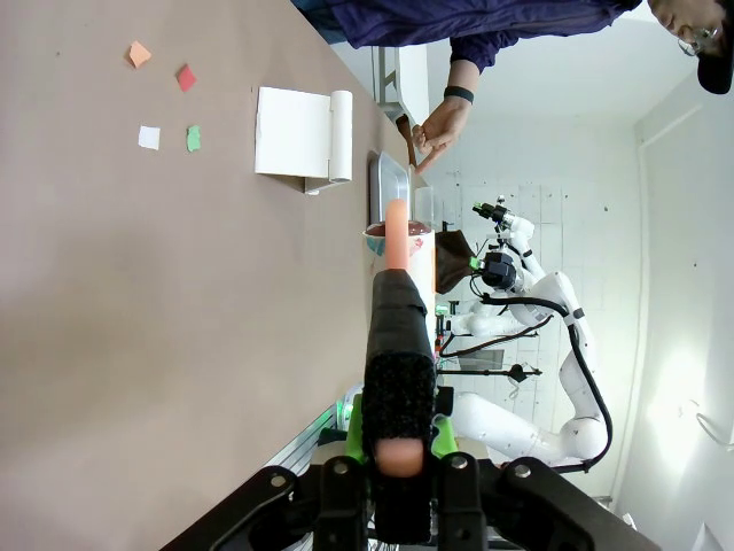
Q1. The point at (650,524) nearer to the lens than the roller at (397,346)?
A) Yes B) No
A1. B)

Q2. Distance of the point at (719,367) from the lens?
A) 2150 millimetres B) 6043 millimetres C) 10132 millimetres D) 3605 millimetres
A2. A)

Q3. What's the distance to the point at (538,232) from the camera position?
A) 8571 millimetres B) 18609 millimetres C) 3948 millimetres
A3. C)

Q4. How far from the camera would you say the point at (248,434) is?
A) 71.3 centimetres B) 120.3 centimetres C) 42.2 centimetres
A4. C)

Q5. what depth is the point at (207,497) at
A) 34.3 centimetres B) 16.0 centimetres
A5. A)

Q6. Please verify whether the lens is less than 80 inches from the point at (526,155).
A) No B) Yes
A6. A)

